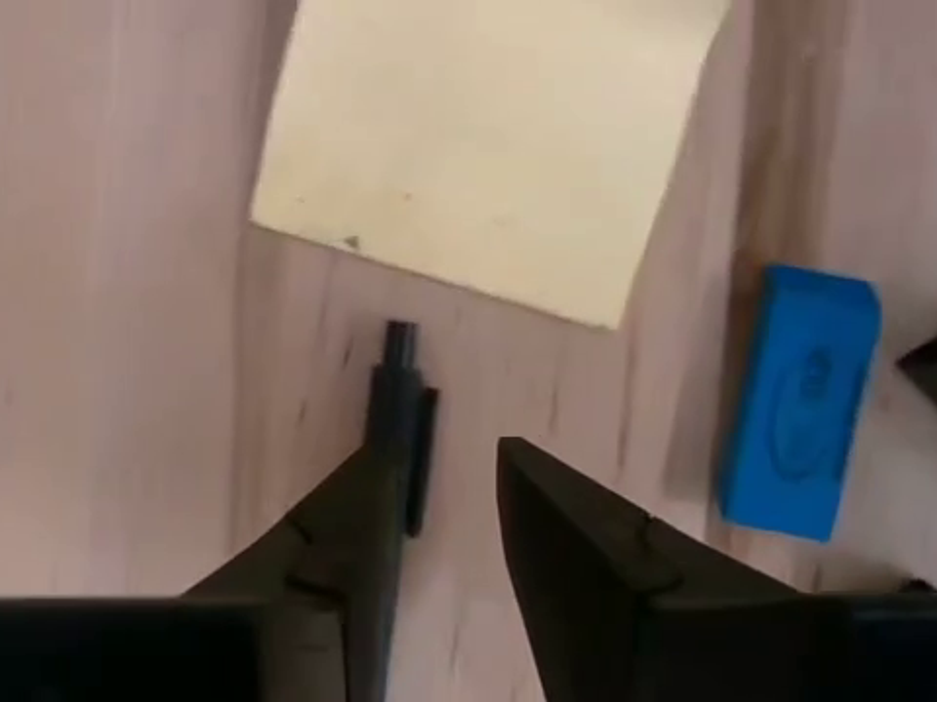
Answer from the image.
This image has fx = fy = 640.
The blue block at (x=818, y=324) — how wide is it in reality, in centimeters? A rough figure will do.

That'd be about 2 cm.

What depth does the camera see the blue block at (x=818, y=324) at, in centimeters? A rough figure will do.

I'd say 12 cm.

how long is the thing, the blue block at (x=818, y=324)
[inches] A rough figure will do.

It's 2 in long.

